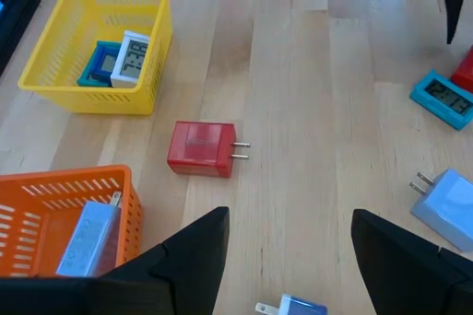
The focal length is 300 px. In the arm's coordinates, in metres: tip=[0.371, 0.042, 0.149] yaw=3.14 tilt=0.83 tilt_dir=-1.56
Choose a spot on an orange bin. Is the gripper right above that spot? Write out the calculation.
Orange bin: pixel (19, 216)
Going straight down, the gripper lands at: (278, 278)
Offset right in the picture ≈ -0.213 m
Offset up in the picture ≈ 0.045 m
Picture right, in the arm's axes = (cos(yaw), sin(yaw)) = (cos(3.14), sin(3.14)) = (-1.000, 0.002)
Picture up, in the arm's axes = (-sin(yaw), cos(yaw)) = (-0.002, -1.000)
Move = offset right × picture right + offset up × picture up = -0.213 × (-1.000, 0.002) + 0.045 × (-0.002, -1.000) = (0.213, -0.045) m
New position = tip + move = (0.371, 0.042) + (0.213, -0.045) = (0.584, -0.003) m
Distance to move = √(0.213² + (-0.045)²) = 0.218 m
Lined up (within 0.02 m)? 0.218 ≥ 0.02, so no
